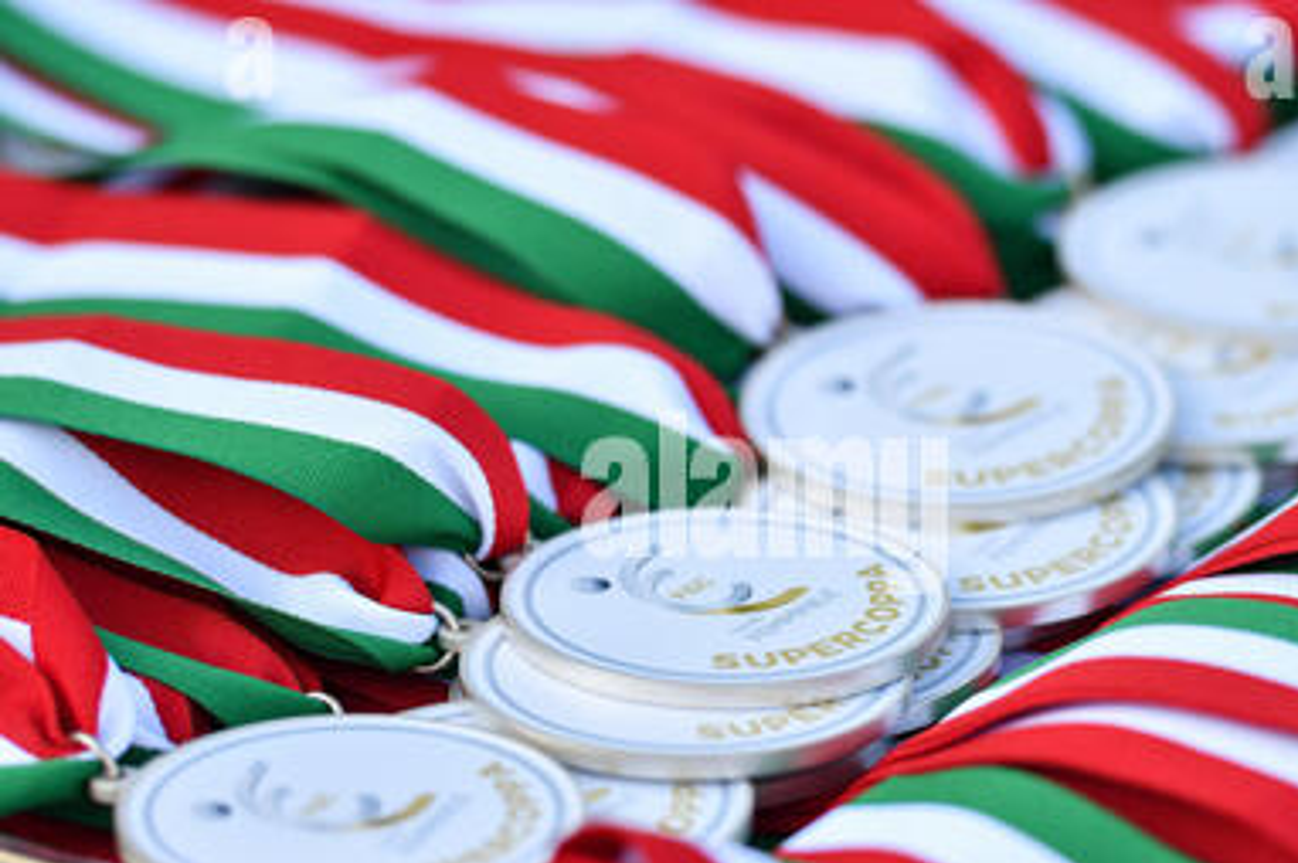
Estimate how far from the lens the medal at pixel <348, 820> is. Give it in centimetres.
52.2 cm

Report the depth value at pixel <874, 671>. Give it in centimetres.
55.8 cm

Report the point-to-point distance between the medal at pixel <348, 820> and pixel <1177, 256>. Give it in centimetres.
27.2 cm

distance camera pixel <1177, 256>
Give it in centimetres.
72.8 cm

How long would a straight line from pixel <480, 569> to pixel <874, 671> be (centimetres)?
8.4 cm

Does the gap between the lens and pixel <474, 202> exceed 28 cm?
yes

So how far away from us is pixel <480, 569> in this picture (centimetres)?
60.8 cm

